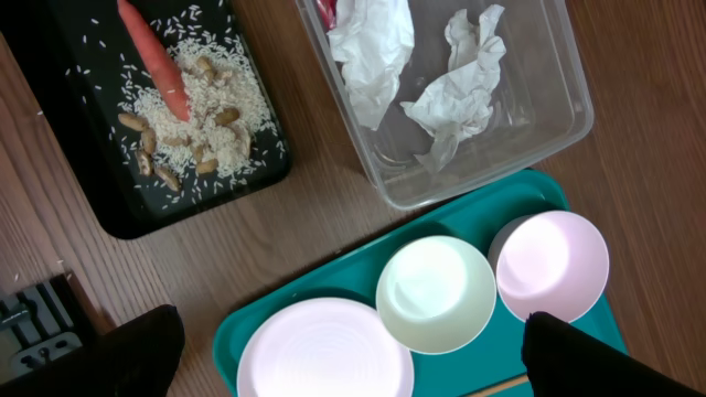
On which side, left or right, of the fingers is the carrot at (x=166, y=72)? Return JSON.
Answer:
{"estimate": "left"}
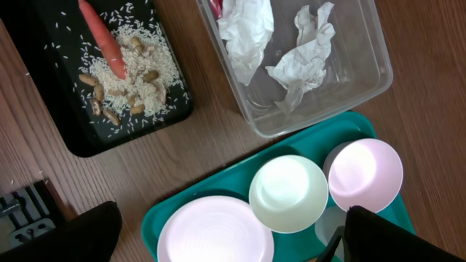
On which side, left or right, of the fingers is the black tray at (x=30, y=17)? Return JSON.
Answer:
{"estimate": "left"}
